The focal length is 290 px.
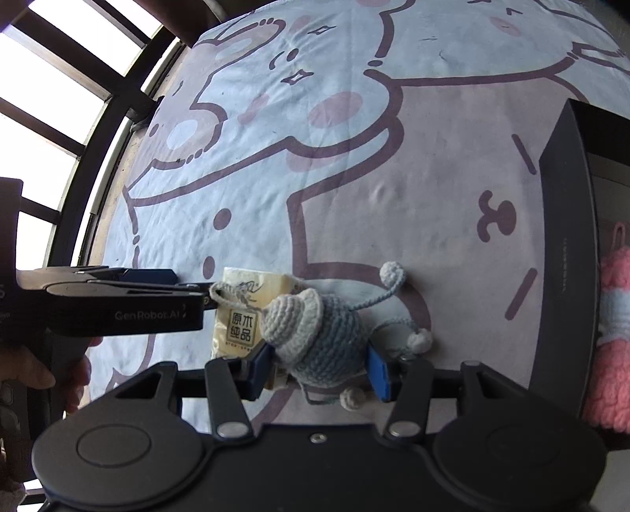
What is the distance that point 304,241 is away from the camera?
0.677 feet

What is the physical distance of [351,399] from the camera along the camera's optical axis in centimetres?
16.4

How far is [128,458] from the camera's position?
0.131 ft

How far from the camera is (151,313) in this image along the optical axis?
0.401ft

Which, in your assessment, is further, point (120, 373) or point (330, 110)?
point (120, 373)

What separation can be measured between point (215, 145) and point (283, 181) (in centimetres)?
11.0

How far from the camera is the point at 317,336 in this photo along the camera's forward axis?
0.124 meters

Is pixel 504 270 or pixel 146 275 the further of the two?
pixel 146 275

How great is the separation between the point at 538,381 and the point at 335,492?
147 millimetres

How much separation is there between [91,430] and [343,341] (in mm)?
102

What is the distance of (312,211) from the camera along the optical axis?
209 millimetres

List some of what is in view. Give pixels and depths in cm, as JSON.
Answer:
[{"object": "yellow tissue pack", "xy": [240, 315], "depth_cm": 17.1}, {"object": "printed cloth", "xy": [354, 177], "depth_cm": 20.3}, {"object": "grey-blue crocheted toy", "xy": [315, 339], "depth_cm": 12.4}, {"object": "dark box", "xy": [567, 252], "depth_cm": 11.1}]

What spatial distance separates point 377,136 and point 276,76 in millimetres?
157

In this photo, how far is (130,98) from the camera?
1.349 feet

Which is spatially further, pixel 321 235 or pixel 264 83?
pixel 264 83

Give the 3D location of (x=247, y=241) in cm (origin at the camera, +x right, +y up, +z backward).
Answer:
(-5.8, 2.6, -22.6)

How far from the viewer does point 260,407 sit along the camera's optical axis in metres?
0.194

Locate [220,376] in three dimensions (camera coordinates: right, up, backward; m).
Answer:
(-0.031, -0.031, -0.082)
